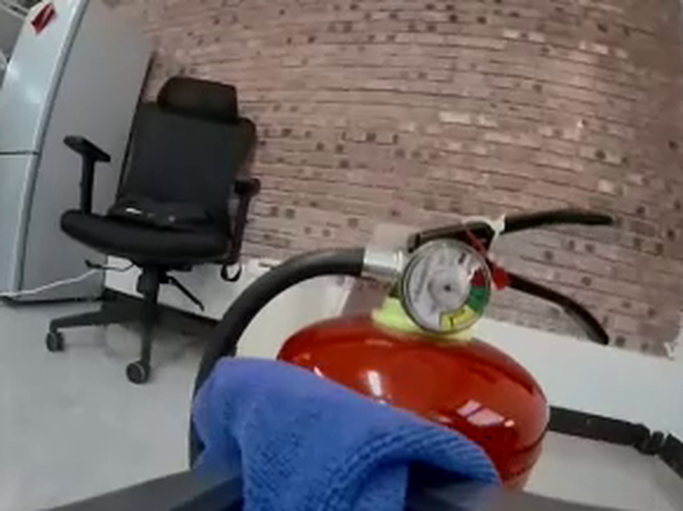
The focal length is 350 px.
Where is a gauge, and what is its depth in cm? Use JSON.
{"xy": [444, 284], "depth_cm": 13.0}
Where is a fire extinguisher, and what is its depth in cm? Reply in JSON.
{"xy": [414, 355], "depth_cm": 12.8}
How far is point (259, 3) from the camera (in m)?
1.52
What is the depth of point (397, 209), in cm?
132.1
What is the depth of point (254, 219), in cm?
152.6
